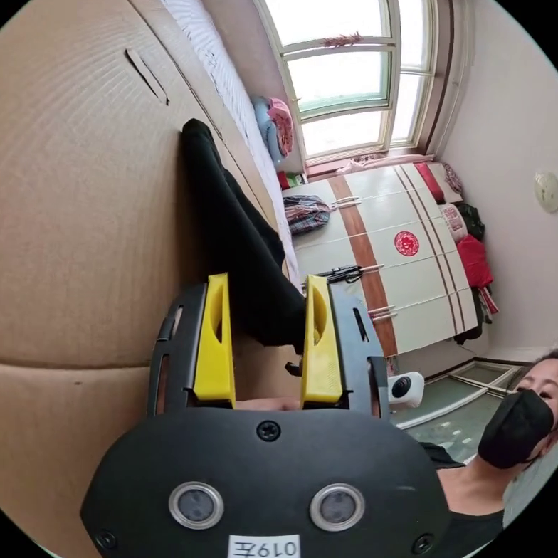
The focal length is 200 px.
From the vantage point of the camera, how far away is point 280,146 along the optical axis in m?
1.986

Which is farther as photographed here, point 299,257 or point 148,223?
point 299,257

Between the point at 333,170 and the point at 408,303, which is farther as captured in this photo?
the point at 333,170

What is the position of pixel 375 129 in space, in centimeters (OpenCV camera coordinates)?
(169.8, -251.4, 265.0)

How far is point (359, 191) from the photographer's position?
2819 millimetres

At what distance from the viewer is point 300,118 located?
235.2cm

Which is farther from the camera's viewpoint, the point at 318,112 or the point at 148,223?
the point at 318,112

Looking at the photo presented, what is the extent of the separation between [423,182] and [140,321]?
3918 mm

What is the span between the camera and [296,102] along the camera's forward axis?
202.2 centimetres

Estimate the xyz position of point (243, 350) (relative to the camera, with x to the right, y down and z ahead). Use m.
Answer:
(-0.061, 0.124, 0.333)

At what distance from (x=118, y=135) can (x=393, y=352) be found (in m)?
2.762

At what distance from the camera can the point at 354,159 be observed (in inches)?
120.06

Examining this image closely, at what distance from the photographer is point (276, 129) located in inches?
69.73

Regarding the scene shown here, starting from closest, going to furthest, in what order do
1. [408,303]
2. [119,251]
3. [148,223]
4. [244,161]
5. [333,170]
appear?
[119,251] → [148,223] → [244,161] → [408,303] → [333,170]

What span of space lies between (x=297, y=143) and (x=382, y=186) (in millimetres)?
1469

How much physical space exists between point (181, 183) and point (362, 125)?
3.674m

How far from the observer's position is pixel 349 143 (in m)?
2.948

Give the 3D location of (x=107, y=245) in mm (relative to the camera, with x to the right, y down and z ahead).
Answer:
(-132, -26, 119)

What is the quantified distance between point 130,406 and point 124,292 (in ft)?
0.293

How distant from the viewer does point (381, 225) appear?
2.606m

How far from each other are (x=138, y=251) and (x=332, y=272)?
2.523 m

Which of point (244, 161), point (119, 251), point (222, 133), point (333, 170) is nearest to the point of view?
point (119, 251)

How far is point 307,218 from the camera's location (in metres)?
2.649
